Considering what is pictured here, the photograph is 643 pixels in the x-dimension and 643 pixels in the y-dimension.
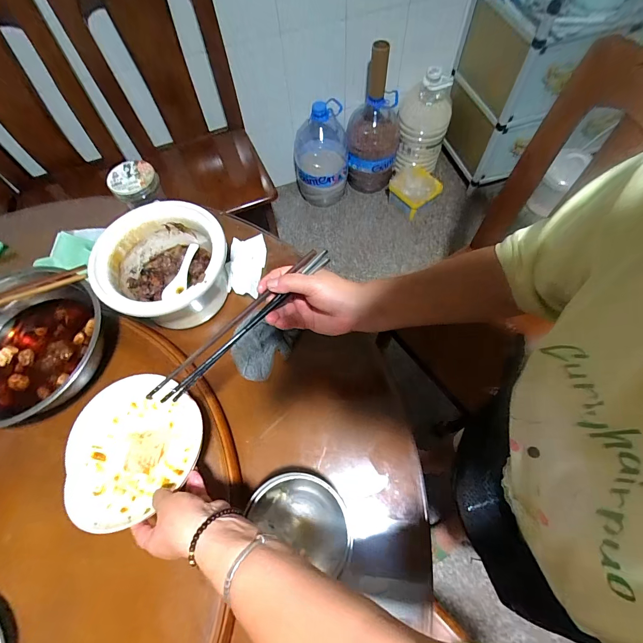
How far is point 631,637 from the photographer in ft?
0.599

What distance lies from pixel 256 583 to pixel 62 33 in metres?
1.365

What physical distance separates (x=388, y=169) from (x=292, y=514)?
4.666 feet

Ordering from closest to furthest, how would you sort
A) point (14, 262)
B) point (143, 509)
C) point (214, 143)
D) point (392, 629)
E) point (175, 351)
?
point (392, 629) → point (143, 509) → point (175, 351) → point (14, 262) → point (214, 143)

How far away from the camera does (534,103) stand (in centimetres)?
115.9

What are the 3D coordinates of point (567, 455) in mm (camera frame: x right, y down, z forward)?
(194, 106, 267)

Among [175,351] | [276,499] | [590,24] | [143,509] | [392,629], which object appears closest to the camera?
[392,629]

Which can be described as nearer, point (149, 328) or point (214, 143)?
point (149, 328)

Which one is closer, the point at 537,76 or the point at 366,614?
the point at 366,614

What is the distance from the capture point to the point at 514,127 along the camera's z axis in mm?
1235

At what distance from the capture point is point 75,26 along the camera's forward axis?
91.1 cm

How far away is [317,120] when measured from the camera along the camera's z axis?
51.21 inches

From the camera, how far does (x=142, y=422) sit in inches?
18.95

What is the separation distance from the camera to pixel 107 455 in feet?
1.508

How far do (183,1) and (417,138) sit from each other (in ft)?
3.040

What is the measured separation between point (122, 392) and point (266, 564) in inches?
13.48

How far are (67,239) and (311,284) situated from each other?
0.530 m

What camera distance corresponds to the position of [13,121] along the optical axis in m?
1.030

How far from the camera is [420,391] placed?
1163 mm

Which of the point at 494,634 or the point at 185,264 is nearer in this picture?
the point at 185,264

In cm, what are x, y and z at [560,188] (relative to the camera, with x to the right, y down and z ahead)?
(98.8, -54.8, 139.3)

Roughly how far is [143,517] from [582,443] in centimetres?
43.9

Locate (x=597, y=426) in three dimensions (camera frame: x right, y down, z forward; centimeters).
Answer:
(19.6, 7.5, 24.0)
